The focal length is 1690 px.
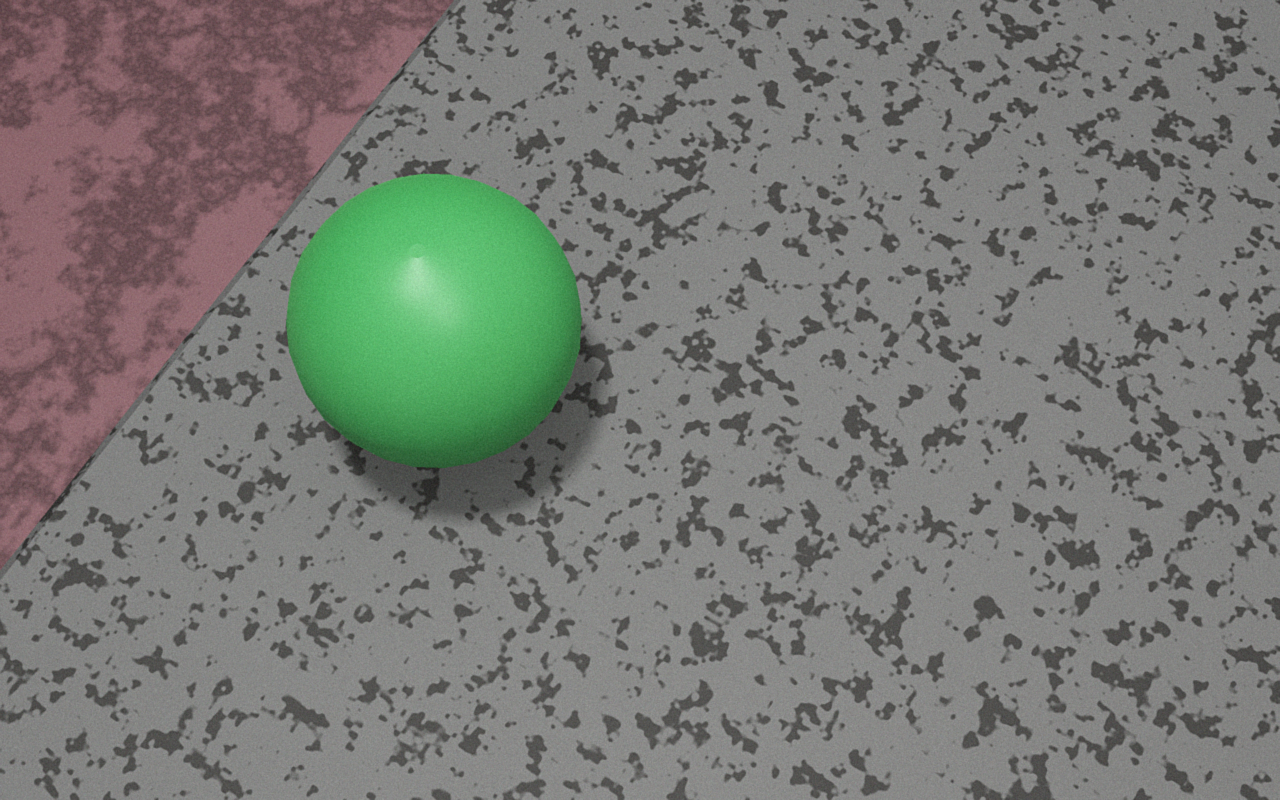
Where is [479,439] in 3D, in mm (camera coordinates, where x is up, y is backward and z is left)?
(-5, -221, 21)

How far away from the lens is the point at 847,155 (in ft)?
0.87

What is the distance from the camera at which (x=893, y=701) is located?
230mm

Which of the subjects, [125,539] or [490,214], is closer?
[490,214]

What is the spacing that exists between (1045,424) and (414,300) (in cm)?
9.5

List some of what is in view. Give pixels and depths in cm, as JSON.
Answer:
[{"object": "ball", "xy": [433, 320], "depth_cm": 21.1}]

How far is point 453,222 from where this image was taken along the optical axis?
21.5 centimetres

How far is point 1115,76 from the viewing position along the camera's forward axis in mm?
270

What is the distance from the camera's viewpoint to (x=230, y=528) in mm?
240

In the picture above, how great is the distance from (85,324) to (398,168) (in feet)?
3.62

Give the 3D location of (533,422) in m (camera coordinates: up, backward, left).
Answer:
(-0.003, -0.226, 0.014)

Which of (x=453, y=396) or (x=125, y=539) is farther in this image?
(x=125, y=539)

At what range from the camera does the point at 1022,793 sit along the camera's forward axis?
22.5 cm

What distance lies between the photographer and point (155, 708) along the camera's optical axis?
0.23 m

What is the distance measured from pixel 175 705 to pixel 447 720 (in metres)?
0.04

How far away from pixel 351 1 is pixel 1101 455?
1261 mm

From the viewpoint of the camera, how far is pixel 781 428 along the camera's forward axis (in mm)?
246

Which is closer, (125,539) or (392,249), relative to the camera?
(392,249)
